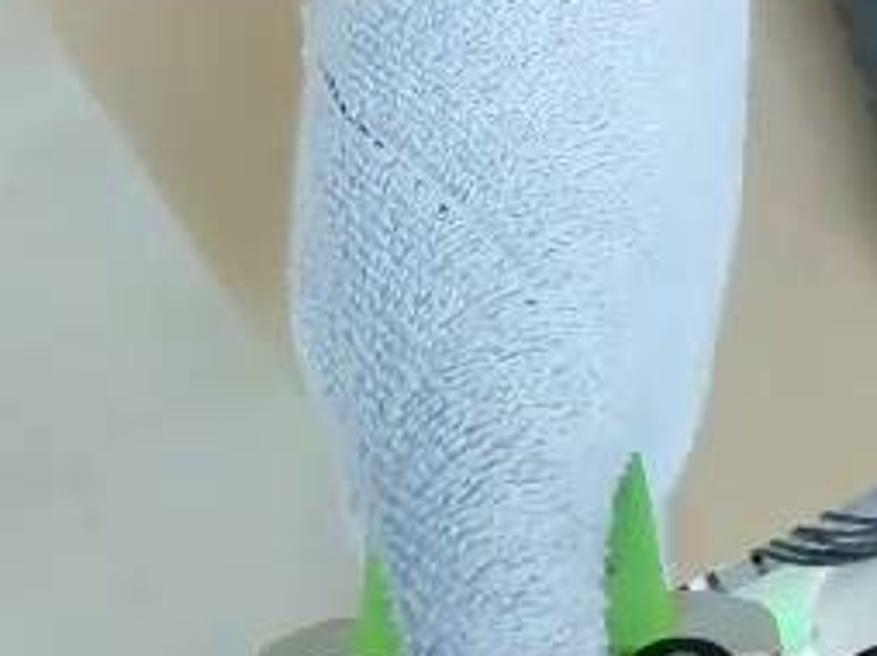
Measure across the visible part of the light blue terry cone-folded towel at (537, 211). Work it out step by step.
Physical size: about 5.4 cm
Edges: (298, 202), (733, 219)
Apparent size = sqrt((733 - 298)^2 + (219 - 202)^2) = 435 px
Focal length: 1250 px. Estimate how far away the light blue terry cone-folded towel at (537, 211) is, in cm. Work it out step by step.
Depth = focal length * physical size / apparent size = 1250 * 5.4 / 435 = 15.5 cm
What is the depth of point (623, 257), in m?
0.138
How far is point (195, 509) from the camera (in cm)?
153.2
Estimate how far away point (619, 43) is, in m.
0.144
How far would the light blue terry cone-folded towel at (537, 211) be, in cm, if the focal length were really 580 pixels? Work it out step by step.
Depth = focal length * physical size / apparent size = 580 * 5.4 / 435 = 7.2 cm
